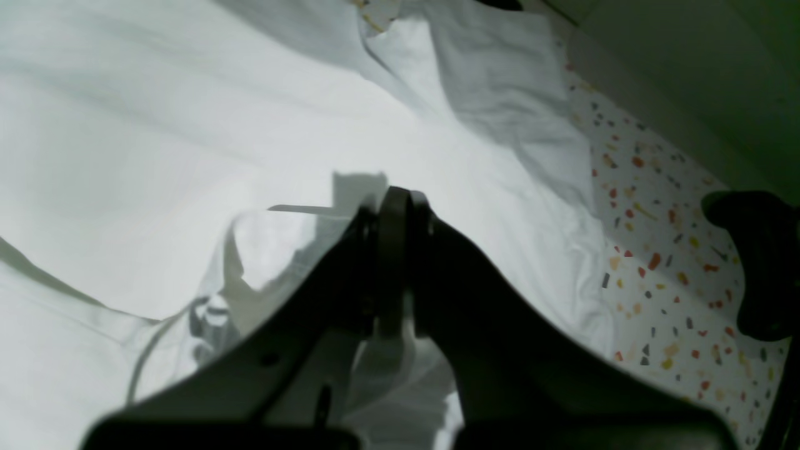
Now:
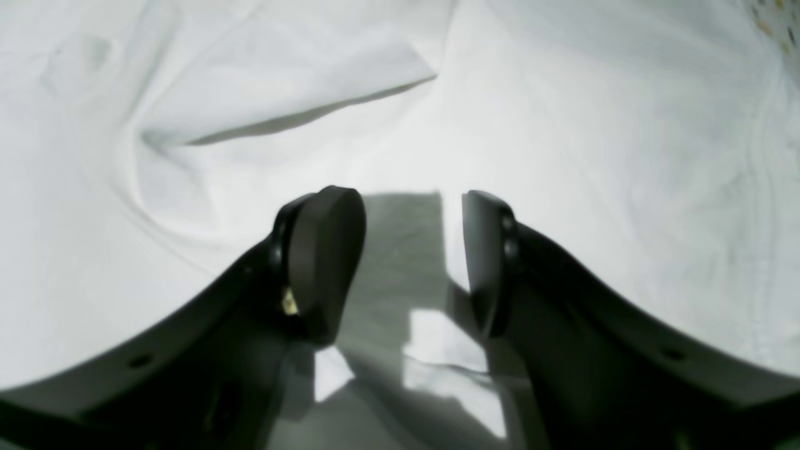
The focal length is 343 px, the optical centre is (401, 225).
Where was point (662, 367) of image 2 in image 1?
on the gripper
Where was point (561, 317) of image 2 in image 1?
on the gripper
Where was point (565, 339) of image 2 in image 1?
on the gripper
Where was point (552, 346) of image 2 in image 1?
on the gripper
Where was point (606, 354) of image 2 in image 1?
on the gripper
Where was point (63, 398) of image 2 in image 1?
on the gripper
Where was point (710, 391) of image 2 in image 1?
on the gripper
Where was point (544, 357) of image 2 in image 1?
on the gripper
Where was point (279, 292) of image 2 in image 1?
on the gripper
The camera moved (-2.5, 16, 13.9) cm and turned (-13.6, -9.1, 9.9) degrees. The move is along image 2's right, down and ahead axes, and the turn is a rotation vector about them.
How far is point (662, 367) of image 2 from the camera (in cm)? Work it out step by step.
Same point in image 1: it moves with the camera, so can't triangulate
Depth ≈ 4.9 cm
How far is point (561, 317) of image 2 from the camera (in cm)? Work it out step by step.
Same point in image 1: it moves with the camera, so can't triangulate
Depth ≈ 7.0 cm
